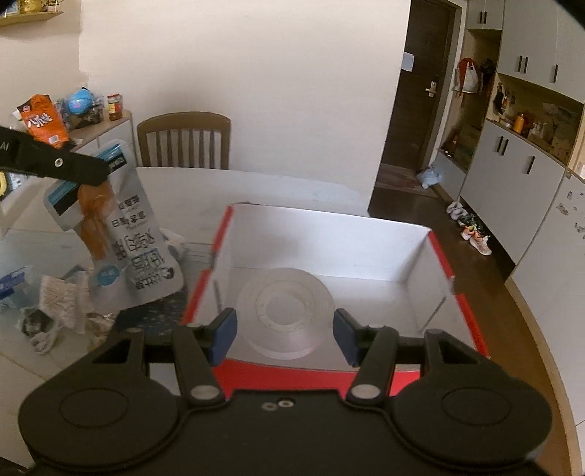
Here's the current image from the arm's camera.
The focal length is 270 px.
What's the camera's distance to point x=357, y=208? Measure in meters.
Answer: 0.571 meters.
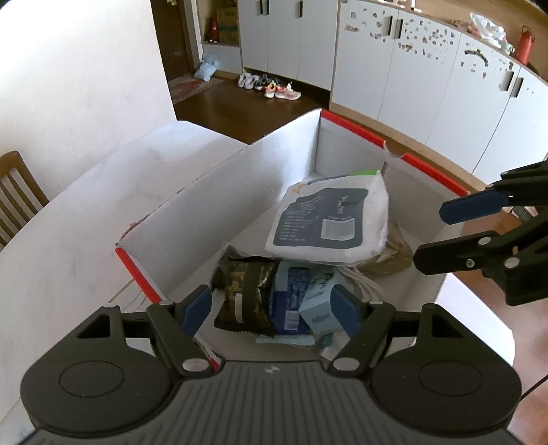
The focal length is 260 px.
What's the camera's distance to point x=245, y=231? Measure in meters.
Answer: 0.307 meters.
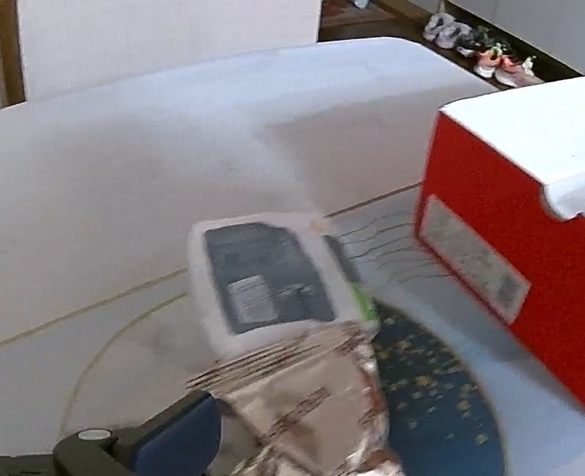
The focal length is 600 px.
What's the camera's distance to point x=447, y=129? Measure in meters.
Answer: 0.363 meters.
